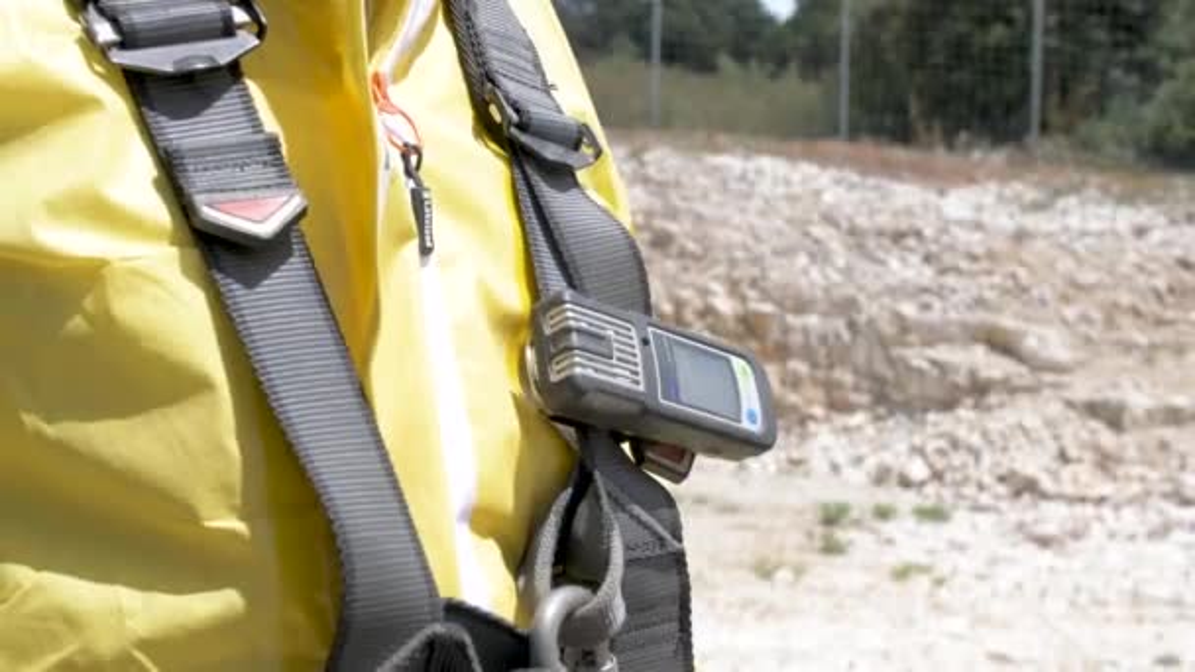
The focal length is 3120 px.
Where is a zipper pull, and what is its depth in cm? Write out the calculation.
Location: (419, 201)
Edges: (409, 146), (429, 256)
Apparent size = sqrt((429 - 409)^2 + (256 - 146)^2) = 112 px
Real size ≈ 5.3 cm
Depth = focal length * real size / apparent size = 3120 * 5.3 / 112 = 147.6 cm
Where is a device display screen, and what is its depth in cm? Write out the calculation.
Location: (702, 380)
Edges: (667, 344), (738, 415)
Apparent size = sqrt((738 - 667)^2 + (415 - 344)^2) = 100 px
Real size ≈ 5.0 cm
Depth = focal length * real size / apparent size = 3120 * 5.0 / 100 = 156.0 cm
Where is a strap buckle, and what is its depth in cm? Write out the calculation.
Location: (539, 142)
Edges: (486, 103), (596, 162)
Apparent size = sqrt((596 - 486)^2 + (162 - 103)^2) = 125 px
Real size ≈ 6.3 cm
Depth = focal length * real size / apparent size = 3120 * 6.3 / 125 = 157.2 cm
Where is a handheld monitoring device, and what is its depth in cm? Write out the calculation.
Location: (647, 384)
Edges: (531, 336), (775, 433)
Apparent size = sqrt((775 - 531)^2 + (433 - 336)^2) = 263 px
Real size ≈ 12.8 cm
Depth = focal length * real size / apparent size = 3120 * 12.8 / 263 = 151.8 cm
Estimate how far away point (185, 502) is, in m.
1.334
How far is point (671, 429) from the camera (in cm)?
153.4
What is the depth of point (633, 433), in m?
1.521
